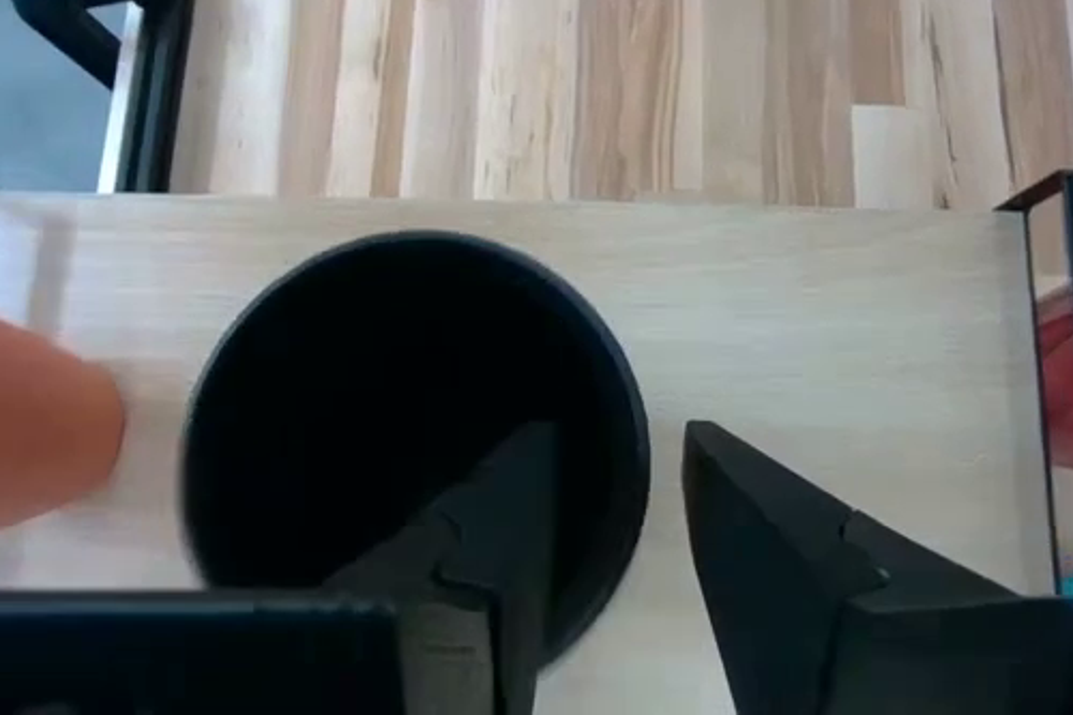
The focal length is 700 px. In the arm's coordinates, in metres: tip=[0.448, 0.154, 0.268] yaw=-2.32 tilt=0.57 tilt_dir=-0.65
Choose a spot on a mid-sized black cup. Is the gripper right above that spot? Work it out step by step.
Mid-sized black cup: at (398, 320)
Where the gripper would land: (631, 456)
Error right in the image ≈ -0.045 m
Error up in the image ≈ 0.028 m
Image right, in the arm's axes = (cos(yaw), sin(yaw)) = (cos(-2.32), sin(-2.32)) = (-0.681, -0.732)
Image up, in the arm's axes = (-sin(yaw), cos(yaw)) = (0.732, -0.681)
Move = error right × image right + error up × image up = -0.045 × (-0.681, -0.732) + 0.028 × (0.732, -0.681) = (0.051, 0.014) m
New position = tip + move = (0.448, 0.154) + (0.051, 0.014) = (0.499, 0.168) m
Distance to move = √(0.051² + 0.014²) = 0.053 m
Lined up (within 0.02 m)? 0.053 ≥ 0.02, so no
